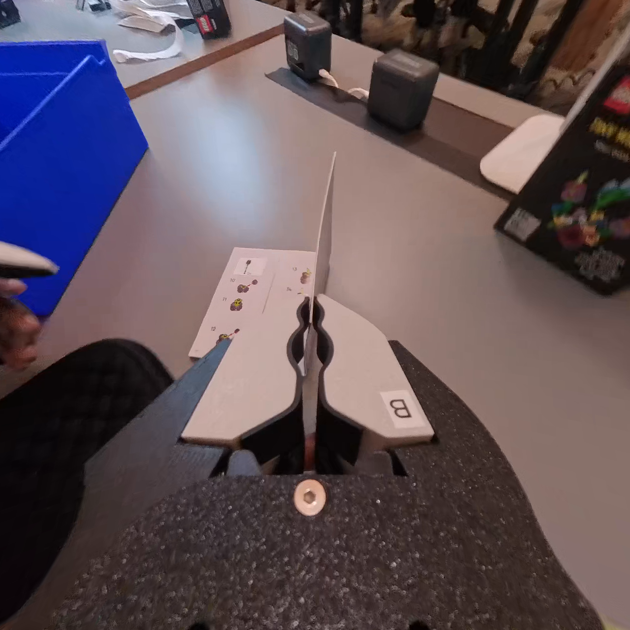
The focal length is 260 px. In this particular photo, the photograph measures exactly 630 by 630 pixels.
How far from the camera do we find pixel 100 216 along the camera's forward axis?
11.29 inches

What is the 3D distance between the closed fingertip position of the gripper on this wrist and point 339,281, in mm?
111

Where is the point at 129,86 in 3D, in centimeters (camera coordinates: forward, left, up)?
(41.5, 29.1, 35.9)

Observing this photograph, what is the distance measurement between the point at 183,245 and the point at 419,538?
30.2cm

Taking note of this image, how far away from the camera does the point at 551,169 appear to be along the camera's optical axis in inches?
8.15

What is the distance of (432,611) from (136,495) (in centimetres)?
5.5

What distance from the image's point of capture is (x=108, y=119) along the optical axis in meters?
0.276

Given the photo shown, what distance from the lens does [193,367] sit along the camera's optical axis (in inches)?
3.28

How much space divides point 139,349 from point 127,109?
0.289m

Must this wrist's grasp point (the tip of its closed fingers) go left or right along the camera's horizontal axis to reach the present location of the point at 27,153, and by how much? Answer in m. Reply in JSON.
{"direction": "left", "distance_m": 0.218}

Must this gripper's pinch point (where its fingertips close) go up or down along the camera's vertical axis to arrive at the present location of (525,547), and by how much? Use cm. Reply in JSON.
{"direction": "down", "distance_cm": 5.0}

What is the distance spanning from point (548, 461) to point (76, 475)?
0.310 m

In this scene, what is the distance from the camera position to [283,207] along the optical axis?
0.299m

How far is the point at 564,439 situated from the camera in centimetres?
18.3

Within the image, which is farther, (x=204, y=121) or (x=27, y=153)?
(x=204, y=121)

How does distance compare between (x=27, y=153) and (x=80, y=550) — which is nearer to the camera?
(x=80, y=550)

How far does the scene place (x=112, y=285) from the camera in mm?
260

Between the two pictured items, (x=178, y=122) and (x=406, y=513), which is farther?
(x=178, y=122)

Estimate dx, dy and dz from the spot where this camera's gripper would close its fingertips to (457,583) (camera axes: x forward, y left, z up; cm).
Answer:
(-10.4, -2.3, -4.9)

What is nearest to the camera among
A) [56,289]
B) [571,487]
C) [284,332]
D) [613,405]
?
[284,332]

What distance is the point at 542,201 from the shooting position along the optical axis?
0.225 meters

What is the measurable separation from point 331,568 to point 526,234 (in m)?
0.310

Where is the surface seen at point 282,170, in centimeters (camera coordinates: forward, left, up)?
(32.8, 4.1, 17.9)

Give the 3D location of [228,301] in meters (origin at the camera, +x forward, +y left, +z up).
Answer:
(0.245, 0.080, 0.013)

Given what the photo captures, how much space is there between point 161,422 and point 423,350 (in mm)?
196

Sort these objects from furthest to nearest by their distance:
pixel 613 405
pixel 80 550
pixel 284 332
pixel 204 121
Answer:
pixel 204 121
pixel 613 405
pixel 284 332
pixel 80 550

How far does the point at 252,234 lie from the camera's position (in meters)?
0.281
